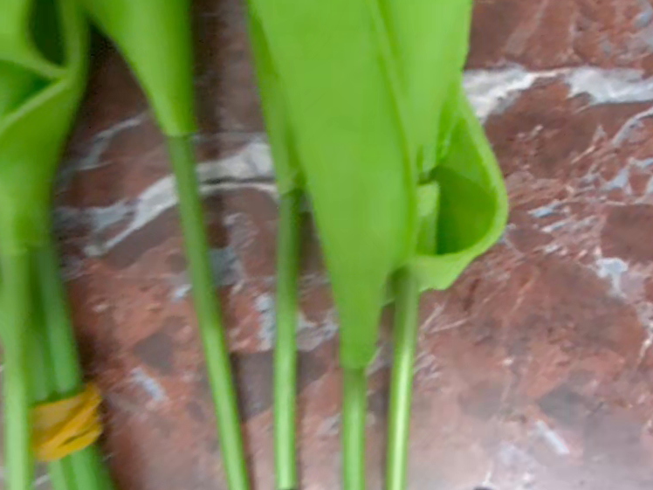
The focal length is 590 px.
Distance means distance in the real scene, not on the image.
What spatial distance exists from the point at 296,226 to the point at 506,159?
46 millimetres

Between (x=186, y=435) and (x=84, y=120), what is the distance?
2.66 inches

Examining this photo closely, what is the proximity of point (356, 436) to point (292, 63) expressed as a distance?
0.079 m

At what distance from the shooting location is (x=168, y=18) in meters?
0.103

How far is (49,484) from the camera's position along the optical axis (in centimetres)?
14.5

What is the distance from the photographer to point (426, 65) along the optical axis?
0.085m

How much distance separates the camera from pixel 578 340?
4.88 inches

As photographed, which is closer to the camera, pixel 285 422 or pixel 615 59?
pixel 615 59

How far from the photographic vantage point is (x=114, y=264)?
13.2 centimetres

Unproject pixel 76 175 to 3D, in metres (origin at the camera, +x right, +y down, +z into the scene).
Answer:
(-0.052, -0.014, 0.129)

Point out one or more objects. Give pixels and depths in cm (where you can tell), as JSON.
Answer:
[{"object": "yellow rubber band", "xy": [66, 421]}, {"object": "flowers", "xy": [184, 50], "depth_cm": 10.7}]

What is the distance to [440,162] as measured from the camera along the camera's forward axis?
0.357ft

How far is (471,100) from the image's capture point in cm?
11.6

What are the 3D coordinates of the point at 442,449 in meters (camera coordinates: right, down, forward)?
(0.027, 0.042, 0.132)

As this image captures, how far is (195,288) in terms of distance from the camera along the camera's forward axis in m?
0.123
